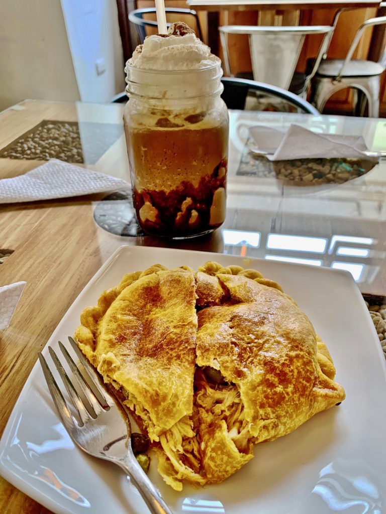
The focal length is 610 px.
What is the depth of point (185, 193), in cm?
45.3
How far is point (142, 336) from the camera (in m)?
0.359
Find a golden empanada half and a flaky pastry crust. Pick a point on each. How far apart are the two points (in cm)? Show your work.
Golden empanada half: at (267, 358), depth ≈ 33.6 cm
Flaky pastry crust: at (200, 344), depth ≈ 34.3 cm
Difference across the image ≈ 3.7 cm
Depth difference = 34.3 − 33.6 = 0.7 cm
Straight-line distance = √(difference across the image² + depth difference²) = √(3.7² + 0.7²) = 3.8 cm
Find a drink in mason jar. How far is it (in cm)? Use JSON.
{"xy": [176, 135], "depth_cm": 42.9}
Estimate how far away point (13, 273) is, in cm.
45.7
